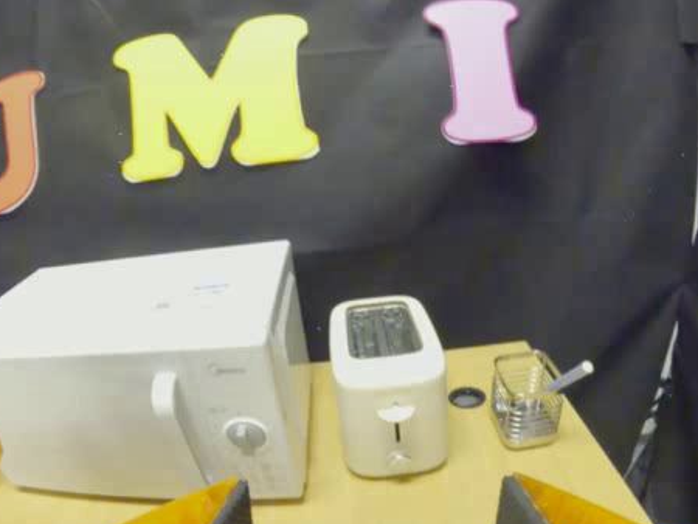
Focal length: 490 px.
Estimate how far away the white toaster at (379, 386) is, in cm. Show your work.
True size ≈ 11.3 cm
Edges: (337, 392), (443, 379)
Size in the image = √((443 - 337)² + (392 - 379)²) = 107 px
Distance = focal length · true size / size in the image = 490 · 11.3 / 107 = 51.7 cm
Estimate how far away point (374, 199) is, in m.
0.845
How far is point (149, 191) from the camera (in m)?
0.826
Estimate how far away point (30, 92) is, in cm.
71.1
